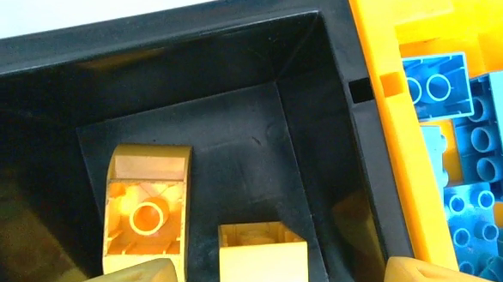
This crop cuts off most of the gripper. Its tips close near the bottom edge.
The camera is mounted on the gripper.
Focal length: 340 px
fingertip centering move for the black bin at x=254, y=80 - Left: 1.2 cm / up: 3.3 cm.
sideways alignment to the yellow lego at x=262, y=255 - Left: 0.6 cm.
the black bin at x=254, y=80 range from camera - 16.1 cm.
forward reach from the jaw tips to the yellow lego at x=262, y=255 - 2.2 cm.
